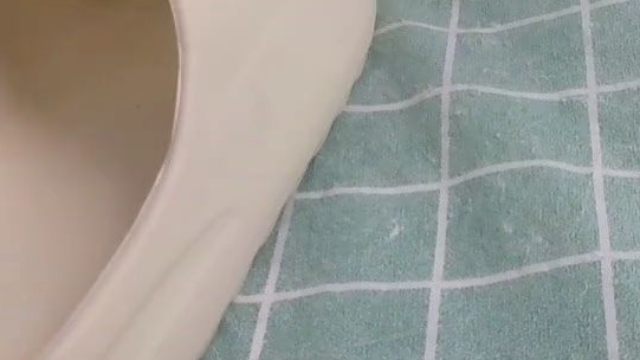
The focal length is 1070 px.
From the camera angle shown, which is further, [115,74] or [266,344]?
[115,74]

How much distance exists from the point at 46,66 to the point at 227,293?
0.107 meters

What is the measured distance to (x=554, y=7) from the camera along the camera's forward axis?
37.3cm

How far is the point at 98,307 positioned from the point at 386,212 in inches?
3.91

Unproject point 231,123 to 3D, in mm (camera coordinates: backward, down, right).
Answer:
(-287, -14, -22)

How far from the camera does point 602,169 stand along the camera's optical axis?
1.020 feet

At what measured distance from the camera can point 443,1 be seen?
390mm

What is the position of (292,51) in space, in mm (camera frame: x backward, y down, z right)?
(-315, -37, -8)

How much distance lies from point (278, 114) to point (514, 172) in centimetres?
7.2

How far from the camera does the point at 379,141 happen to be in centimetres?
34.9

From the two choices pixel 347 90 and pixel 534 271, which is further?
pixel 347 90

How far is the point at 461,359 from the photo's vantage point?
0.280m

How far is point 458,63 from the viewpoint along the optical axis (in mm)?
364

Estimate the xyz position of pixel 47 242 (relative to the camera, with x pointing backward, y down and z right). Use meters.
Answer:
(-0.336, 0.018, -0.078)

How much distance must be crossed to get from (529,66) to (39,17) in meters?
0.155

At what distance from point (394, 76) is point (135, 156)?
0.088m

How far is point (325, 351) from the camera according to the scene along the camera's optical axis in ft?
0.971

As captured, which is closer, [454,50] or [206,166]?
[206,166]

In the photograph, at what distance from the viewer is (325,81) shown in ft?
1.101

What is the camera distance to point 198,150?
27.4 cm

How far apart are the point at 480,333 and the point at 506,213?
0.141ft
